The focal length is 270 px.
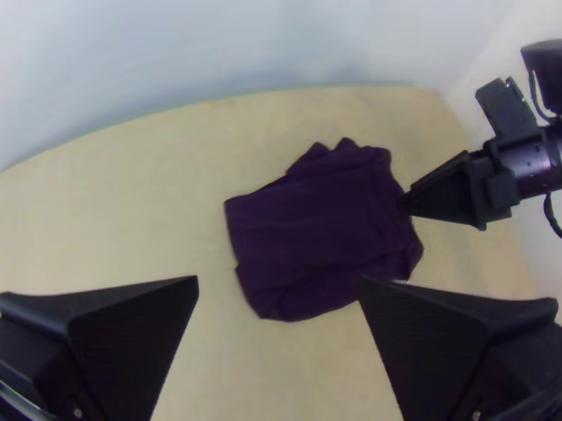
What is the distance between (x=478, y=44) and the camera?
1.837ft

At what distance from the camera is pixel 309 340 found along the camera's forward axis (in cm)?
33.4

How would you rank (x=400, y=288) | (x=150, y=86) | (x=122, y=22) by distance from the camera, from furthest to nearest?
(x=150, y=86) > (x=122, y=22) > (x=400, y=288)

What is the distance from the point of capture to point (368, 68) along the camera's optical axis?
577mm

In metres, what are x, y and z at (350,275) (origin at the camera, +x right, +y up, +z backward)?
(0.099, -0.092, -0.366)

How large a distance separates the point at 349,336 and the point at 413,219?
23.6 cm

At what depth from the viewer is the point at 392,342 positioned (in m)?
0.078

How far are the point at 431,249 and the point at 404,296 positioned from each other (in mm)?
424

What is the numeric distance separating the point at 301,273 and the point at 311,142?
0.234m

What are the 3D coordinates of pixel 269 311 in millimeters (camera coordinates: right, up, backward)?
(-14, -131, -333)

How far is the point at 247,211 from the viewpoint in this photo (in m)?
0.376

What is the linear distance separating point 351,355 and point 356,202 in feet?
0.751

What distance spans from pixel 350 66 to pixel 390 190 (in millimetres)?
331

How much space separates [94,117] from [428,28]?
2.518 feet

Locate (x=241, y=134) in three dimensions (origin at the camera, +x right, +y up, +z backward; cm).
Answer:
(-6.7, 13.1, -44.6)

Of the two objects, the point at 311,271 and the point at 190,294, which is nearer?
the point at 190,294

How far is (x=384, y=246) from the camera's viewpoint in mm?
386

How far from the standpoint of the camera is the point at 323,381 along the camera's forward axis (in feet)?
1.026

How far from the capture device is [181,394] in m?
0.274

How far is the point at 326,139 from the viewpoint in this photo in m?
0.474

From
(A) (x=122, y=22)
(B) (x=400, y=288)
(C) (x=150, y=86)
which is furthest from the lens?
(C) (x=150, y=86)

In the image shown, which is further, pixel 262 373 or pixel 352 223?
pixel 352 223

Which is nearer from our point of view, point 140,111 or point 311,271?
point 311,271
